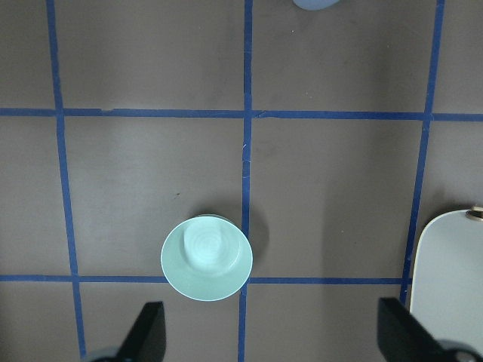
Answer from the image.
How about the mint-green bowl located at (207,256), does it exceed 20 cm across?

Nope

